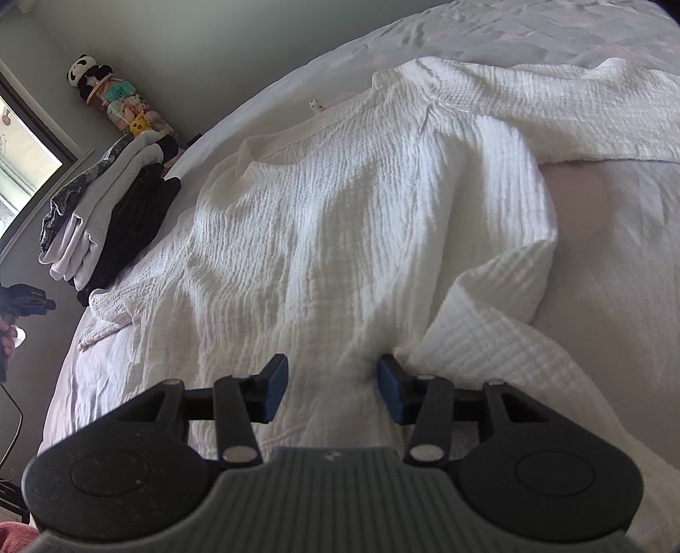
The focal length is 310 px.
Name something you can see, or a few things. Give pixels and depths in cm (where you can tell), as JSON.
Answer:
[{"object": "bed", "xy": [616, 238]}, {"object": "white garment", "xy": [348, 221], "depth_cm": 23.2}]

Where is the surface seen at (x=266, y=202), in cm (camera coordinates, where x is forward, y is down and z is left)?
(32.8, -8.9, 7.3)

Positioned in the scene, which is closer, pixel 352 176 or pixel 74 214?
pixel 352 176

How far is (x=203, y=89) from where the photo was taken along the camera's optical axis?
160.5 centimetres

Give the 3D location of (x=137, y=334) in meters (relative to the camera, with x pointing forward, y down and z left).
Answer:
(0.331, 0.058, 0.239)

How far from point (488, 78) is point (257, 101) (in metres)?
0.786

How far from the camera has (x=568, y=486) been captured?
38 mm

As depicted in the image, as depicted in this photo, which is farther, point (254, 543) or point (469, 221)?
point (469, 221)

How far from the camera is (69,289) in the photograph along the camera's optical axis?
3.935 ft

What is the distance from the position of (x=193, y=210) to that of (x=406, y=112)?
32.9 cm

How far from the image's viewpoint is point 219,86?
1.601 m

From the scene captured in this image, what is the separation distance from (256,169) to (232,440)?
0.384 m

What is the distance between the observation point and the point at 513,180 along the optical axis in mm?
154

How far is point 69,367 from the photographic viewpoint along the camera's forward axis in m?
0.499

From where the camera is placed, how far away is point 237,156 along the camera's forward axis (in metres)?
0.439

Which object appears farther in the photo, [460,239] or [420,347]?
[460,239]

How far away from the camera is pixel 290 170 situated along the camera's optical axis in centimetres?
34.3

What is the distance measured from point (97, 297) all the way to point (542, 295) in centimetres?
59.9
